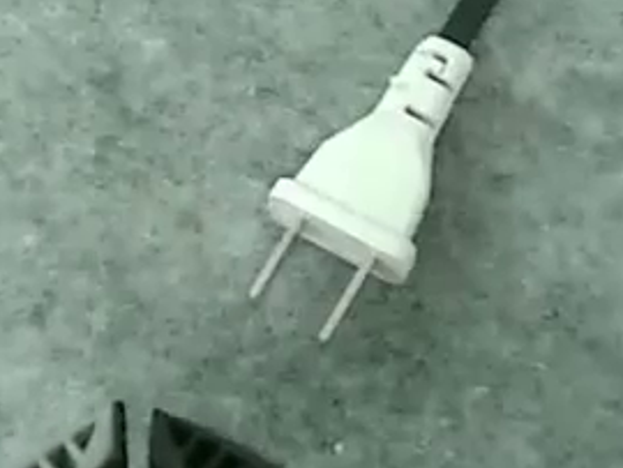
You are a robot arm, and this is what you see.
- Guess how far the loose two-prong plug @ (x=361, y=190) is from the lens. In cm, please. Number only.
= 14.9
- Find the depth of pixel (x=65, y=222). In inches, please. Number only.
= 6.2
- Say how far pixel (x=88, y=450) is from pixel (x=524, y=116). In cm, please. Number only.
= 8.8
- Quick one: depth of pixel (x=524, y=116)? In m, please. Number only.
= 0.163
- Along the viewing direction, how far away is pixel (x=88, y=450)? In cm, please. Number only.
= 10.8
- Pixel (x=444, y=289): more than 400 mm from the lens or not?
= Nope.
